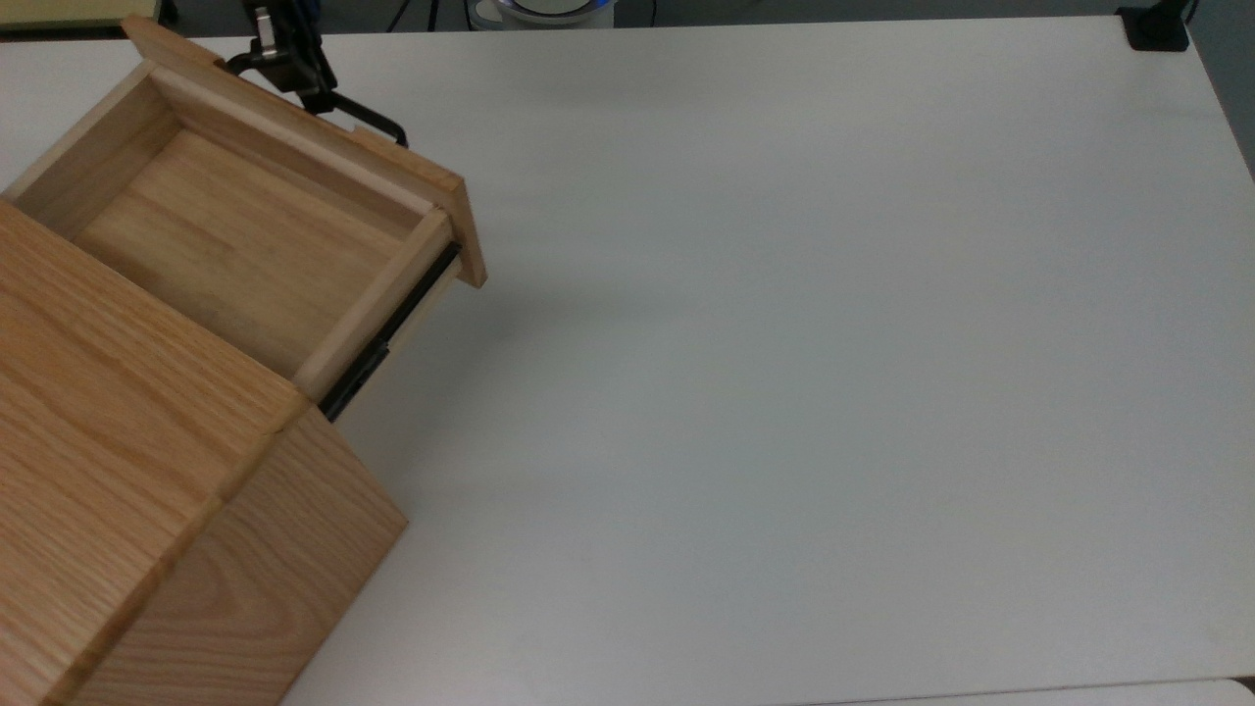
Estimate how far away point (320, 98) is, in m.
0.68
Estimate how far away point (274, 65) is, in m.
0.60
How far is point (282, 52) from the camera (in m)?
0.59
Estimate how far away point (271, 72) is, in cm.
60.8
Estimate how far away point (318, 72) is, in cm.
65.7
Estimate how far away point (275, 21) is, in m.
0.60
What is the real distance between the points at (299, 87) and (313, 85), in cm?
1.1
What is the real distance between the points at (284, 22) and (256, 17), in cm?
1.8
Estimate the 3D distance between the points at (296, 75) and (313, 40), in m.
0.04
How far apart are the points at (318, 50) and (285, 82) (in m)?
0.06
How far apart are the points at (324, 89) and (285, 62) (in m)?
0.08
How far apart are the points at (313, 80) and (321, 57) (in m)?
0.06
